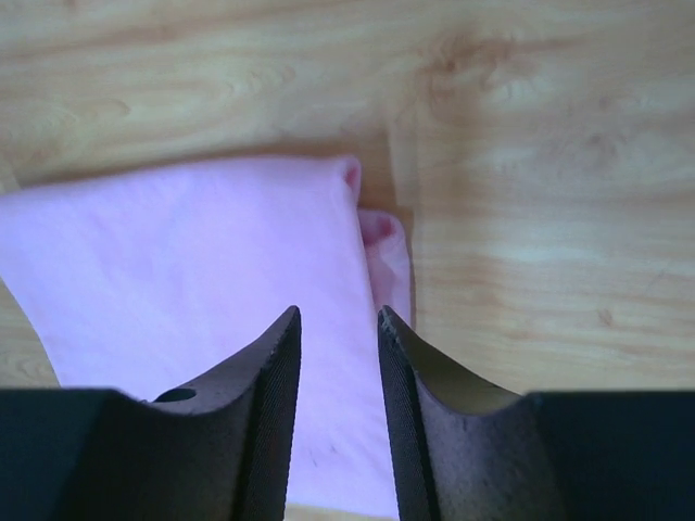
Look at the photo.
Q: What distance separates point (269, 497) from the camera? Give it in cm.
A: The camera is 8.1 cm from point (269, 497).
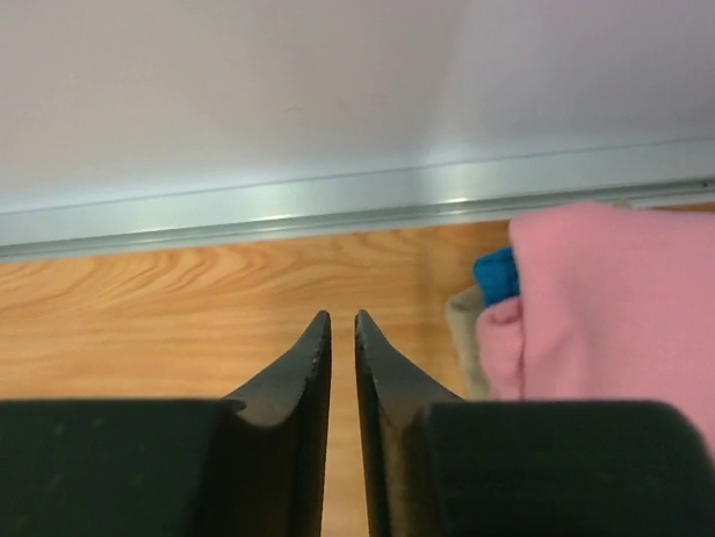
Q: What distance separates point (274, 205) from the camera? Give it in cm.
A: The camera is 24.4 cm from point (274, 205).
